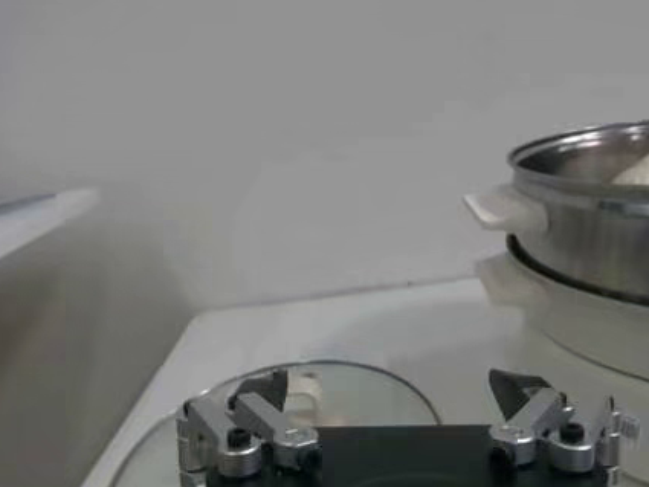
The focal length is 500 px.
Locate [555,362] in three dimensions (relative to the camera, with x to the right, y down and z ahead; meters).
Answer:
(0.175, 0.090, 0.364)

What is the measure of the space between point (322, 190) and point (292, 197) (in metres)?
0.044

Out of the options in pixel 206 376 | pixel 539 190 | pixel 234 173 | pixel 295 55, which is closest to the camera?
pixel 539 190

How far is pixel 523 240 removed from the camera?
37.9cm

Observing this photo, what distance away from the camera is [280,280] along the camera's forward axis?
0.748 meters

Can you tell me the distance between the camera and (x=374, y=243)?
2.376 feet

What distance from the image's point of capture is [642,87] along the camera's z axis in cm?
64.0

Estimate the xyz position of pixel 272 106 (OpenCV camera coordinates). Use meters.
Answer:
(-0.066, -0.179, 0.669)

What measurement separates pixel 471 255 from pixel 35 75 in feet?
2.057

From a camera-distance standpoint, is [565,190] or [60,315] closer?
[565,190]

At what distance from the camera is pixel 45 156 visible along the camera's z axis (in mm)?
704

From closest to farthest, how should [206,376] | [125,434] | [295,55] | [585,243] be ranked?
[585,243], [125,434], [206,376], [295,55]

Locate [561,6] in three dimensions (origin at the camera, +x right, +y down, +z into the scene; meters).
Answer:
(0.298, -0.297, 0.615)

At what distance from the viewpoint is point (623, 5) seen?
610 mm

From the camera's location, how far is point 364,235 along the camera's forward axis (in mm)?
721

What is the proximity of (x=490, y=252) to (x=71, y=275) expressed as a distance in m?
0.616

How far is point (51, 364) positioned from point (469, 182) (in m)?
0.693

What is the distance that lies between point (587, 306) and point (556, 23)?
1.505ft

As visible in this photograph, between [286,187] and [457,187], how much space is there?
0.238 m

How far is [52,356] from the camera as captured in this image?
2.625ft

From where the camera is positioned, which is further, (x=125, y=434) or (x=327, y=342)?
(x=327, y=342)

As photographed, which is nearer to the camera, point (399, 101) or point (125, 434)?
point (125, 434)

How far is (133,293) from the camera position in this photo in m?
0.764
